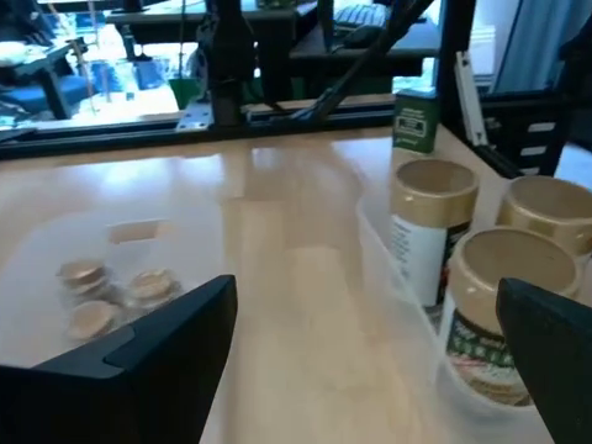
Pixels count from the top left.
distance camera pixel x=535, y=105
[centimeters] Roughly is fine. Spell it out.
sixty-five centimetres
What's the range from the camera to pixel x=191, y=343? [centimeters] Roughly is fine. Spell it out.
eight centimetres
What's the distance from my viewpoint to pixel x=486, y=305? [centimeters] Roughly is fine. Spell it out.
eighteen centimetres
Depth-wise, pixel x=326, y=41 or pixel x=225, y=382: which comes first?
pixel x=225, y=382
How do pixel x=564, y=302 and pixel x=349, y=350 compare, which is closer to the camera?
pixel x=564, y=302
